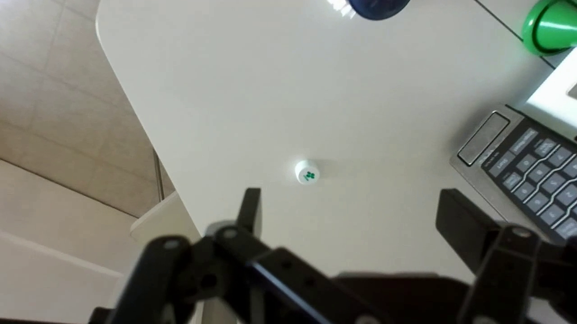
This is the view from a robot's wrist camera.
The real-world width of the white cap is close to 2.9 centimetres.
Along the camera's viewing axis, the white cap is 42.2 centimetres out.
